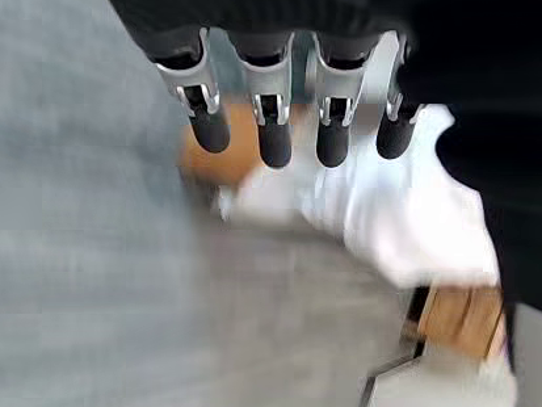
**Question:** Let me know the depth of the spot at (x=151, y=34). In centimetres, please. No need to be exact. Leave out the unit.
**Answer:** 9

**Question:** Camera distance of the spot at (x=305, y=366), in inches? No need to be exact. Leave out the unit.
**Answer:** 54

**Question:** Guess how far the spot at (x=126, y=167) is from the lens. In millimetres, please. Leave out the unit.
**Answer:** 697

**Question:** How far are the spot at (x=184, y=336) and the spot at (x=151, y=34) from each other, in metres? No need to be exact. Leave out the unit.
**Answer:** 0.90

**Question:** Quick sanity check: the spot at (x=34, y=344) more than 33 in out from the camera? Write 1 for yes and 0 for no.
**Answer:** 0

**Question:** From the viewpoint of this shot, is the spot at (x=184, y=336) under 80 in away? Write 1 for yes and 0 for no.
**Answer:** 1

